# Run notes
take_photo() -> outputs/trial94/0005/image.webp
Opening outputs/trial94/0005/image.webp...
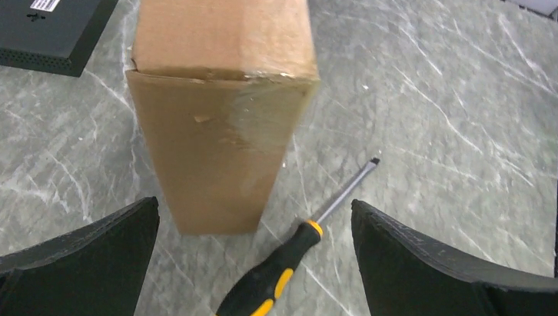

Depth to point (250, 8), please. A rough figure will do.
121 millimeters

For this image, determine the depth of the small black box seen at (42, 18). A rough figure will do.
314 millimeters

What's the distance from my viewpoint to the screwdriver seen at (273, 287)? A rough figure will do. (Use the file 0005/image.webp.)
225 millimeters

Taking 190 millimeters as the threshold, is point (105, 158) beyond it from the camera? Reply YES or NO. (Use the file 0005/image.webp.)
YES

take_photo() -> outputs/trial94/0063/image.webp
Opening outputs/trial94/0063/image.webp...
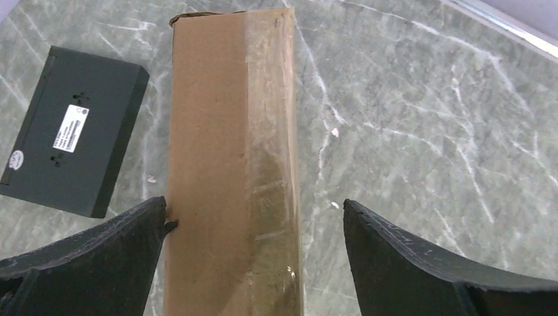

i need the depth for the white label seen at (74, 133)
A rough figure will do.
317 millimeters

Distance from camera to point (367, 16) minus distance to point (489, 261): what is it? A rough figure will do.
50 millimeters

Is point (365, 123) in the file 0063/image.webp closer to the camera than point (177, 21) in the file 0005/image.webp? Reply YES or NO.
NO

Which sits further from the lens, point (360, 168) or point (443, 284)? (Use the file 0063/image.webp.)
point (360, 168)

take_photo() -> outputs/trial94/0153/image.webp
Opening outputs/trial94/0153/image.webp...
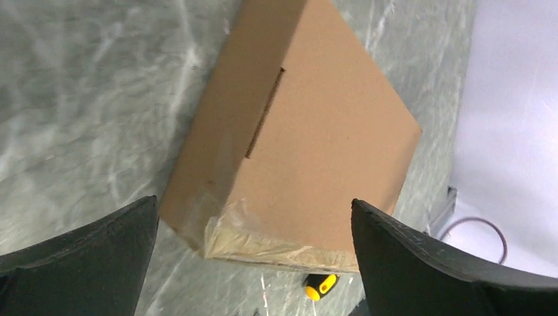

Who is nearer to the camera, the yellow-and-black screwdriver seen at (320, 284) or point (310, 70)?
point (310, 70)

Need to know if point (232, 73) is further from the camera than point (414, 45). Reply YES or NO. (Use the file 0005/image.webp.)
NO

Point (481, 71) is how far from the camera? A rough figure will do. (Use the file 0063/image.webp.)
364 millimeters

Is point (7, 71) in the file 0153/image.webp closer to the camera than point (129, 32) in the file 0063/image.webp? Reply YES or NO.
YES

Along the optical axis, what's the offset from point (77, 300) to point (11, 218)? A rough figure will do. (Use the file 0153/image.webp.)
87 millimeters

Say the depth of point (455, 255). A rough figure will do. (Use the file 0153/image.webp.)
86 millimeters

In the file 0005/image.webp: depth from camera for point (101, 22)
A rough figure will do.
341 millimeters

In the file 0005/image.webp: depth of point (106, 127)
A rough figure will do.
294 millimeters

